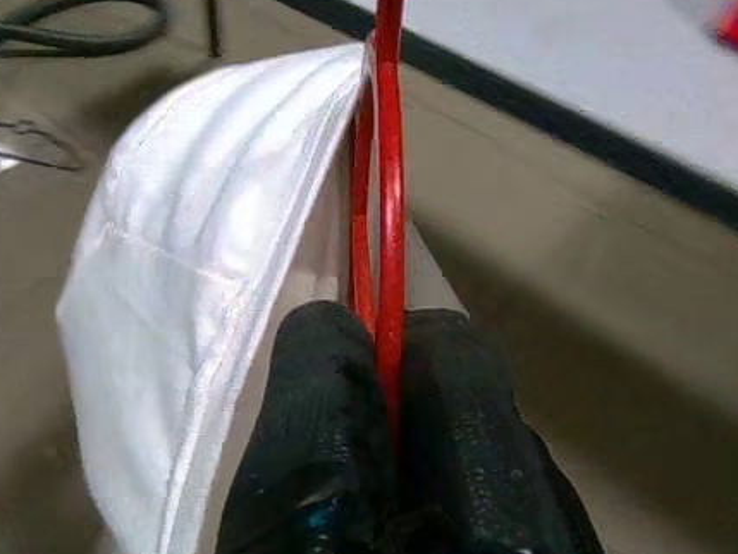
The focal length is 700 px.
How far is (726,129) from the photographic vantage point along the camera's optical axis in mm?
226

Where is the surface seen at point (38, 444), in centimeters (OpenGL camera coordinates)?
(-43.9, -22.3, -89.3)

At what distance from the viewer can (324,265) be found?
0.120 meters

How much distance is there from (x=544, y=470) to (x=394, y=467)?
14 millimetres

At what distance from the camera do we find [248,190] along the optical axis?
0.425 ft

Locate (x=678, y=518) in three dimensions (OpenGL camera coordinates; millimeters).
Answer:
(397, -311, -907)

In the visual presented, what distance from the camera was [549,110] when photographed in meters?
0.239

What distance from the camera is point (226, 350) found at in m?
0.099

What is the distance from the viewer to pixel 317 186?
124 mm

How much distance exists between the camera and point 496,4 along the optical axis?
26.6 centimetres

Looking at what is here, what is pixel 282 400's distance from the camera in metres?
0.070

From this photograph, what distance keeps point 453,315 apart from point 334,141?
0.054 m

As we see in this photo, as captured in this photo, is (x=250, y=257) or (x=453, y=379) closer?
(x=453, y=379)

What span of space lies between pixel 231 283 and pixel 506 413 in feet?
0.198

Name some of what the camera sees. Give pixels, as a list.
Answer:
- red wire [387,152]

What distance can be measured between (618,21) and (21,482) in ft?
2.893
